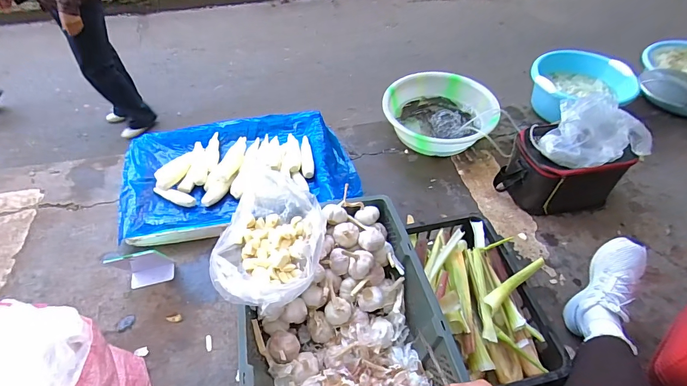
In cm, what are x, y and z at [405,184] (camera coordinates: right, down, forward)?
(20.7, -3.0, 124.5)

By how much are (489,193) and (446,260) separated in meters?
0.416

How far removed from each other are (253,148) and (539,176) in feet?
2.894

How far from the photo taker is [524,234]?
1077 millimetres

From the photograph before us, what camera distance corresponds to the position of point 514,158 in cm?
113.6

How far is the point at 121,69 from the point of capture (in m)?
2.233

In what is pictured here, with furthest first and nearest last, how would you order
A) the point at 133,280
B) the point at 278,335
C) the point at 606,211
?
the point at 606,211
the point at 133,280
the point at 278,335

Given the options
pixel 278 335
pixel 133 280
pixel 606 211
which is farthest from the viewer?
pixel 606 211

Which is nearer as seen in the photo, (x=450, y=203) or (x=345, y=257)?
(x=345, y=257)

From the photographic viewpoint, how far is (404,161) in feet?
4.306

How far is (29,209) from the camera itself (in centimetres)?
118.8

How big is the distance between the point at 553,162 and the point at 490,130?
12.30 inches

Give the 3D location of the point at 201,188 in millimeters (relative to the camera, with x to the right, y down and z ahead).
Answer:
(-450, -13, 1179)

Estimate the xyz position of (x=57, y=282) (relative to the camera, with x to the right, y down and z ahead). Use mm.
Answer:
(-774, 243, 1007)

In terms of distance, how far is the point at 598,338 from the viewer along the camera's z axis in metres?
0.727

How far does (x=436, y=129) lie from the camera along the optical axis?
1.327m

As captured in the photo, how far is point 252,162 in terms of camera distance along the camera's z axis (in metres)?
1.188

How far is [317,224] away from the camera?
719 millimetres

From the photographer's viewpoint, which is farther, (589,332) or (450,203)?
(450,203)

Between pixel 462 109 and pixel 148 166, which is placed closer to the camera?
pixel 148 166

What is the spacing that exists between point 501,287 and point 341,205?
15.67 inches

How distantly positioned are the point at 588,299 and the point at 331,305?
1.925ft

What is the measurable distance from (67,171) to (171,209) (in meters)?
0.490
